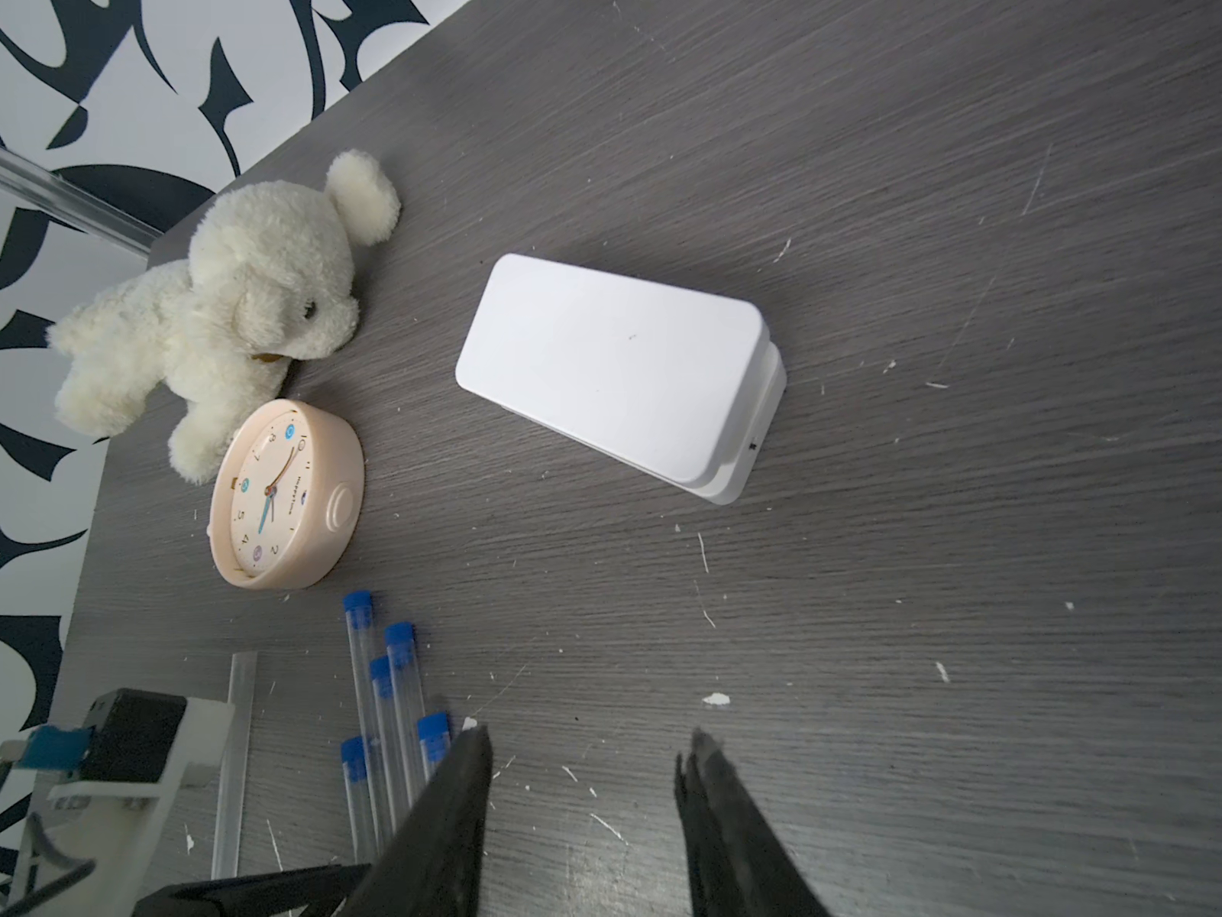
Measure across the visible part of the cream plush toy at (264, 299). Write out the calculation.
Actual size ≈ 27.3 cm
Edges: (90, 434), (397, 197)
Size in pixels = √((397 − 90)² + (434 − 197)²) = 388 px
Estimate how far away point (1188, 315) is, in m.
0.164
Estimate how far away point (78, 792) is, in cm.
19.3
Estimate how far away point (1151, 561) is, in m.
0.157
